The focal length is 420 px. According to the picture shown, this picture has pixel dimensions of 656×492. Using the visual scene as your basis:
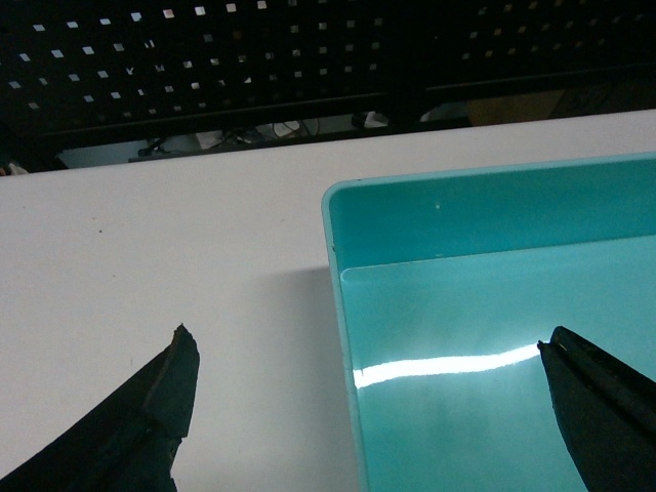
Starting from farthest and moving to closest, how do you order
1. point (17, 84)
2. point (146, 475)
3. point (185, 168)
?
point (17, 84) > point (185, 168) > point (146, 475)

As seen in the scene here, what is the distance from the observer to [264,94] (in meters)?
0.567

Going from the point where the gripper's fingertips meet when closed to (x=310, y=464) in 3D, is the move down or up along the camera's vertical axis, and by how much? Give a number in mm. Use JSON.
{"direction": "down", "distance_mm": 104}

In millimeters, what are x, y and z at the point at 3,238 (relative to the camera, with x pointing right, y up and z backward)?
(-259, 14, -319)

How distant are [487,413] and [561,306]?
9.7 cm

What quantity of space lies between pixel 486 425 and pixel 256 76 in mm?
485

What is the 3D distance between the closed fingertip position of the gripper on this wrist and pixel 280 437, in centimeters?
18.7

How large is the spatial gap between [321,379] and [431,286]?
0.101 m

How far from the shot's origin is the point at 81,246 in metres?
0.316

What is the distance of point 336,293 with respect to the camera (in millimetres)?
186

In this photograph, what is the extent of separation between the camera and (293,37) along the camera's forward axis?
51.4cm

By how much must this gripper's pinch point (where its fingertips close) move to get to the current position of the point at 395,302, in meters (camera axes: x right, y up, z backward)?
(0.032, -0.010, -0.192)

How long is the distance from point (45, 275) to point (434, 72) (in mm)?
530

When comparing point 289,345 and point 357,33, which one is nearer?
point 289,345

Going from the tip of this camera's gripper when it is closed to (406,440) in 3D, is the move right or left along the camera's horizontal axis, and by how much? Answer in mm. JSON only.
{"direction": "right", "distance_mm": 34}

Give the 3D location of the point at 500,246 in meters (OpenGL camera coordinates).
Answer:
(0.120, 0.007, -0.305)

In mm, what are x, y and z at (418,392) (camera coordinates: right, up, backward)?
(52, -88, -268)

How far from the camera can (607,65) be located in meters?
0.625

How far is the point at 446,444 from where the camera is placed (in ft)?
0.839

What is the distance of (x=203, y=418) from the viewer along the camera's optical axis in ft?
0.864

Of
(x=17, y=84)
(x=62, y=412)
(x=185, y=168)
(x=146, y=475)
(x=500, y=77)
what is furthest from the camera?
(x=500, y=77)

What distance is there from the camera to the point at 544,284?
30.2 cm

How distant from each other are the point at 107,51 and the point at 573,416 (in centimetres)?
59.6

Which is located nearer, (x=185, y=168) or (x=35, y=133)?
(x=185, y=168)

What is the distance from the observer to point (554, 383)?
3.81 inches

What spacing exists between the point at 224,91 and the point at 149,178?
225mm

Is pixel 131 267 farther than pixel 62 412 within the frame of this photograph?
Yes
